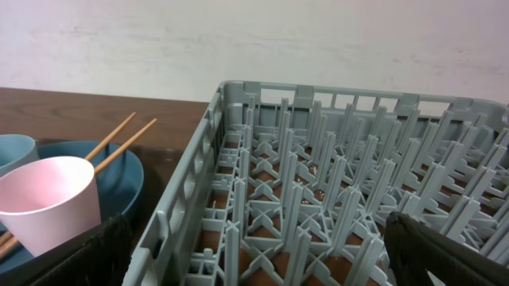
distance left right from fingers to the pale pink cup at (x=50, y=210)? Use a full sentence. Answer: I need to move sideways to line up with the pale pink cup at (x=50, y=210), and the move is 158 millimeters to the left.
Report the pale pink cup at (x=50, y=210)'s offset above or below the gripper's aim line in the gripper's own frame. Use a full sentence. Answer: The TCP, moving up or down in the gripper frame to center on the pale pink cup at (x=50, y=210), needs to go 61 millimeters down.
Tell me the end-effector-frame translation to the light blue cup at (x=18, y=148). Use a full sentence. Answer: In the end effector's own frame, reaching the light blue cup at (x=18, y=148) takes a move of 254 millimeters to the left, 50 millimeters down and 175 millimeters forward.
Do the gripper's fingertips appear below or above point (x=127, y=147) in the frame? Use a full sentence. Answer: The gripper's fingertips appear below point (x=127, y=147) in the frame.
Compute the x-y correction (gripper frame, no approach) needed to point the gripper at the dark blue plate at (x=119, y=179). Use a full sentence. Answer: To center the dark blue plate at (x=119, y=179) on the tool axis, the gripper moves 177 millimeters to the left and 116 millimeters down.
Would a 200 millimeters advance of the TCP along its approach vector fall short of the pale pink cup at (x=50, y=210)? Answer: no
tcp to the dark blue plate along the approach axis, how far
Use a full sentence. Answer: The axial distance from the jaws to the dark blue plate is 215 millimeters.
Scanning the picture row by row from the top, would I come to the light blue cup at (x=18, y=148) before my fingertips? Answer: Yes.
